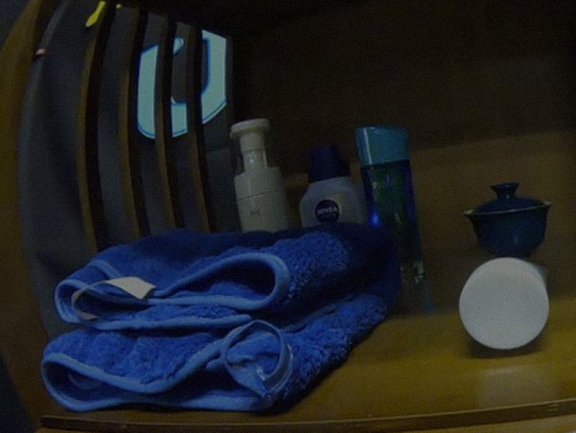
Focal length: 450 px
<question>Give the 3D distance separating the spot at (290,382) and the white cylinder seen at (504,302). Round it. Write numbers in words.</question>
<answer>Nine centimetres.</answer>
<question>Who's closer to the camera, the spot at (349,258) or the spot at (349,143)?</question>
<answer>The spot at (349,258).</answer>
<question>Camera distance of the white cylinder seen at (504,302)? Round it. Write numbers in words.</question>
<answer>Fifteen centimetres.</answer>
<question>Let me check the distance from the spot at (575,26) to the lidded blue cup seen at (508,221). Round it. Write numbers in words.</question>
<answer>Twenty-six centimetres.</answer>
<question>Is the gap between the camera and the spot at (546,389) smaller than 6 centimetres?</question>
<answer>No.</answer>
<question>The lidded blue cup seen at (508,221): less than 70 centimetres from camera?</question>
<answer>Yes.</answer>
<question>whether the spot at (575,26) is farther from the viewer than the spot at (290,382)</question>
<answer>Yes.</answer>
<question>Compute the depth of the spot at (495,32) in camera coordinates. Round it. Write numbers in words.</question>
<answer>Forty-three centimetres.</answer>
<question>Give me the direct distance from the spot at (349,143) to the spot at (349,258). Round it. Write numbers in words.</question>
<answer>Twenty-nine centimetres.</answer>
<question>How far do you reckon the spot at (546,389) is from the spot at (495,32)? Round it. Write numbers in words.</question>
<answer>Forty-five centimetres.</answer>
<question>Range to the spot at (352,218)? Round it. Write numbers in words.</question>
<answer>Thirty-nine centimetres.</answer>
